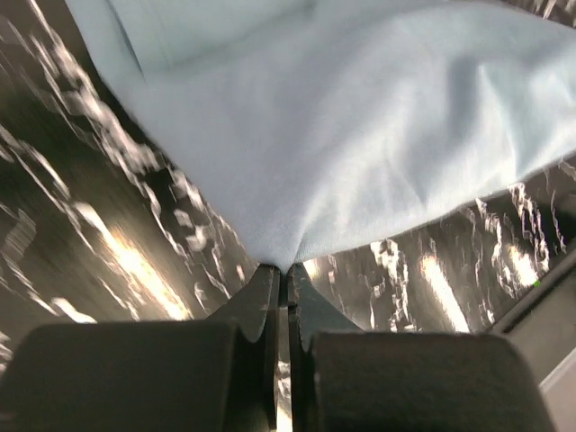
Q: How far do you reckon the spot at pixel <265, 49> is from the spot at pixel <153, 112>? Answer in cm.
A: 9.1 cm
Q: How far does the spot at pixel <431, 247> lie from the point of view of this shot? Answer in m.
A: 0.377 m
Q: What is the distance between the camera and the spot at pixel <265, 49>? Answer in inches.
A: 9.9 in
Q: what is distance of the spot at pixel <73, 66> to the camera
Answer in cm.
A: 23.3 cm
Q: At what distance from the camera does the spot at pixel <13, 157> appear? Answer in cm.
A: 23.1 cm
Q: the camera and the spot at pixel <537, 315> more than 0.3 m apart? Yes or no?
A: yes
